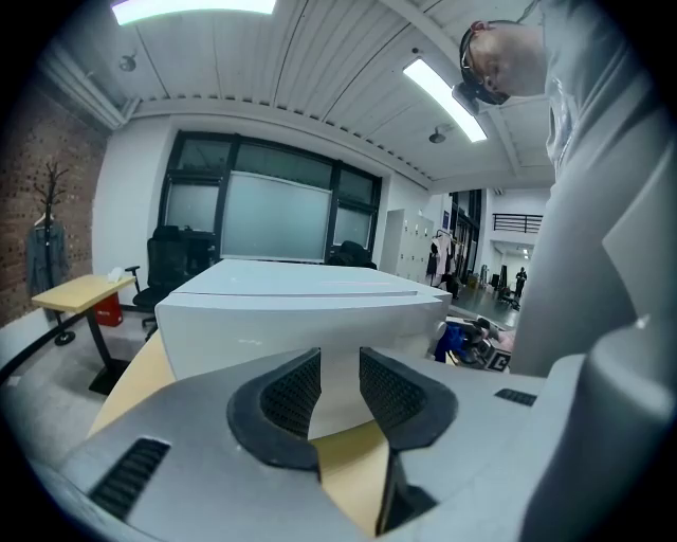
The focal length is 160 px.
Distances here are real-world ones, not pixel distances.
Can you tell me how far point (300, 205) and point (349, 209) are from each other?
3.024ft

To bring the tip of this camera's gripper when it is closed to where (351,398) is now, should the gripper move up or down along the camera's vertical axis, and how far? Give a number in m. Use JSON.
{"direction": "down", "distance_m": 0.145}

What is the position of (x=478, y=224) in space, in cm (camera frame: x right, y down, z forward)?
(610.8, -199.6, 564.9)

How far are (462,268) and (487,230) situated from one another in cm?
247.2

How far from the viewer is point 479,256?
573.0 centimetres

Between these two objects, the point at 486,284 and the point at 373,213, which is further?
the point at 486,284

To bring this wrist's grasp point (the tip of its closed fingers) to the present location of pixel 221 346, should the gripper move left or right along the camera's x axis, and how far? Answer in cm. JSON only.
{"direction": "left", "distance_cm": 11.8}

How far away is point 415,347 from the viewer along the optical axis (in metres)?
0.243

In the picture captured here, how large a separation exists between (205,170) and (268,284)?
279.0cm

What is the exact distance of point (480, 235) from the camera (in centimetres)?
566.1

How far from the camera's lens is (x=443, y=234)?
3.382 meters

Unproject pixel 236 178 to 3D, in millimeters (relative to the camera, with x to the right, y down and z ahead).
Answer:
(-1552, -1366, 1941)

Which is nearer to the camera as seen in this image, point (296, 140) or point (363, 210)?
point (296, 140)

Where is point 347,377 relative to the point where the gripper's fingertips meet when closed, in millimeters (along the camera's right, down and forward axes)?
(1, 92, 82)

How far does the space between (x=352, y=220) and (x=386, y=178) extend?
111.2 cm

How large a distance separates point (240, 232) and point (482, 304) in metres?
5.554

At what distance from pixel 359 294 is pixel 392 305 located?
1.94 inches

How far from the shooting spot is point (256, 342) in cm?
13.3

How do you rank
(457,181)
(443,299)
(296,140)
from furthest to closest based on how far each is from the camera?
(457,181)
(296,140)
(443,299)

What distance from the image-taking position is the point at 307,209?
8.320 feet

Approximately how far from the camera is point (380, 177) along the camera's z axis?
2.981 meters

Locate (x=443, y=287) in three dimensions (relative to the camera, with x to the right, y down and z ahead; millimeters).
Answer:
(2638, 449, 3671)

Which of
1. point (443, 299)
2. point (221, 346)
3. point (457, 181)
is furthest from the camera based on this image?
point (457, 181)

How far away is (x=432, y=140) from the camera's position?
4.737 feet

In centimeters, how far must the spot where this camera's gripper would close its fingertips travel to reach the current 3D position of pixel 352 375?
12.4

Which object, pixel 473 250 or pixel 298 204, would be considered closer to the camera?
pixel 298 204

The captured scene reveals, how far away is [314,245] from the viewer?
8.924ft
